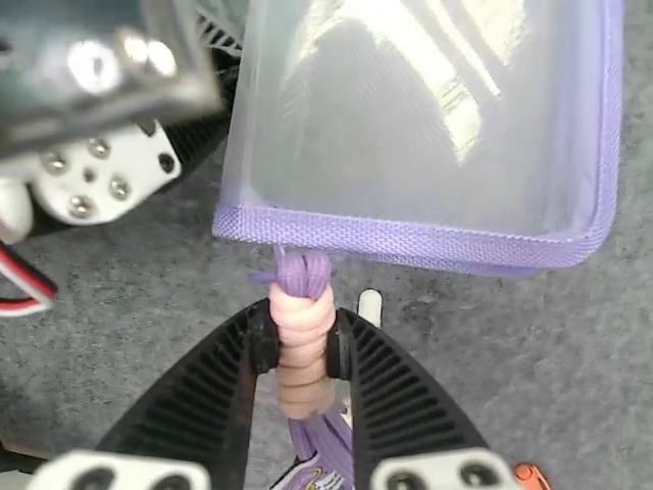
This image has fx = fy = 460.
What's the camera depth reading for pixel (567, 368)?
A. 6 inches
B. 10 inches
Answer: B. 10 inches
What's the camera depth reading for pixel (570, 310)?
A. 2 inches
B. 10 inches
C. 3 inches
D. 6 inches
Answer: B. 10 inches
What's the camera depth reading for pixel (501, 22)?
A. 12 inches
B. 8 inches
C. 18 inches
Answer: B. 8 inches
